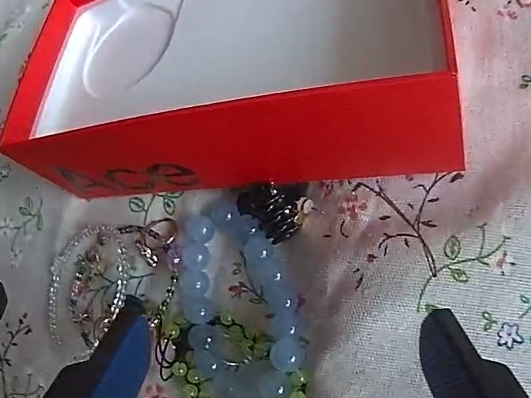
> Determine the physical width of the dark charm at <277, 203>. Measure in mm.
26 mm
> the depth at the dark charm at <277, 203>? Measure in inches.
7.1 in
